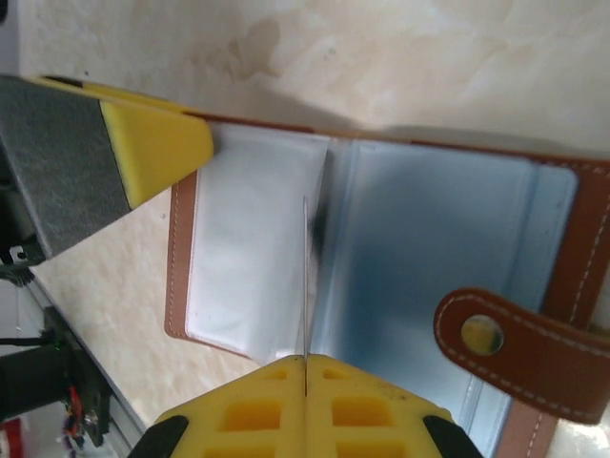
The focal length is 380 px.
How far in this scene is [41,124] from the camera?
0.113 m

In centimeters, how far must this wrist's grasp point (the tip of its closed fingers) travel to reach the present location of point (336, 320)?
4.9

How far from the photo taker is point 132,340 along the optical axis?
1.015ft

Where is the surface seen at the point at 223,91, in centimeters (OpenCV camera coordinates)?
(-4.3, -7.6, 19.9)

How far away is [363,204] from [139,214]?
0.682ft

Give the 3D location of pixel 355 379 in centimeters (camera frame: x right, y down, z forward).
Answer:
(1.0, 3.0, 7.6)

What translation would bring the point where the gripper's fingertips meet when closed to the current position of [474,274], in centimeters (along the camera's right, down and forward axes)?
(4.9, -2.3, 1.6)

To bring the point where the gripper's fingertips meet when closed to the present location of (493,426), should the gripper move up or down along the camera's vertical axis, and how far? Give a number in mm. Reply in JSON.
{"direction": "down", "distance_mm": 23}

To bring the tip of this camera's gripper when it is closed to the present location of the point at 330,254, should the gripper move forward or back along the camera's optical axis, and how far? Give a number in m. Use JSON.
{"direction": "forward", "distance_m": 0.048}

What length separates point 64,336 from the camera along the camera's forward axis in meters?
0.425

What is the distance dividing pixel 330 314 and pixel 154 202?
173mm

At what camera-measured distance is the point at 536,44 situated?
10.1cm

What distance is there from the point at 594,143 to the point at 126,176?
0.447 ft

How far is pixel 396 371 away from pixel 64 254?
0.430 meters

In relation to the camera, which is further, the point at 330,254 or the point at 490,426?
the point at 330,254

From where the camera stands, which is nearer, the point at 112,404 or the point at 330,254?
the point at 330,254

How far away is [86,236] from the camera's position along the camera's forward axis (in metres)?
0.127

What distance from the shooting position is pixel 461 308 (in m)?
0.101

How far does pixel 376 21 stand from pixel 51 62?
425 millimetres

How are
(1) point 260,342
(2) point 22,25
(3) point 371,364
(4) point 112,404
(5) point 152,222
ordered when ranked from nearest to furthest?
(3) point 371,364 < (1) point 260,342 < (5) point 152,222 < (4) point 112,404 < (2) point 22,25

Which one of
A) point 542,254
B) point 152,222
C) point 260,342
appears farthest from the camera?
point 152,222

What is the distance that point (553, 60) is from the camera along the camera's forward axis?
99 millimetres

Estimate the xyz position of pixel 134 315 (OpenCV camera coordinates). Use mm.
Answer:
(-138, 66, 301)

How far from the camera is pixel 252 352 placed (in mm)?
158

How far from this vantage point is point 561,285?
0.097 m

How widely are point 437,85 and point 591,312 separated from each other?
7.9 centimetres

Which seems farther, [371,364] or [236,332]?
[236,332]
